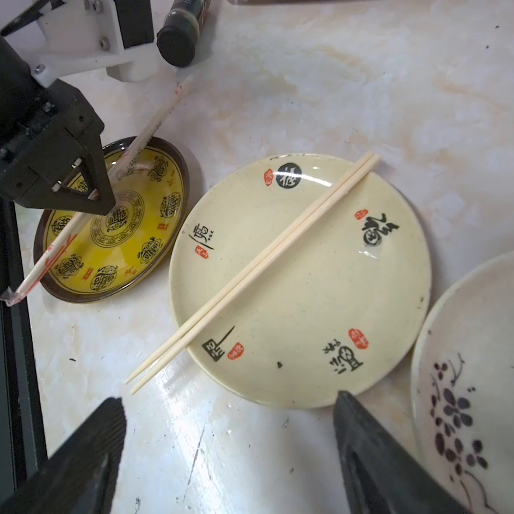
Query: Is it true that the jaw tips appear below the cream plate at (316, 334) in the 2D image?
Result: Yes.
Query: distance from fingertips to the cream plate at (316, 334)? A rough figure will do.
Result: Close to 9cm.
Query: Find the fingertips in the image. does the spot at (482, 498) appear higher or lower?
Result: In the image, the spot at (482, 498) appears lower than the fingertips.
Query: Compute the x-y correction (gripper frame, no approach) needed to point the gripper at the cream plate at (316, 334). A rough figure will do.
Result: The gripper should go 5cm to the right and 3cm down.
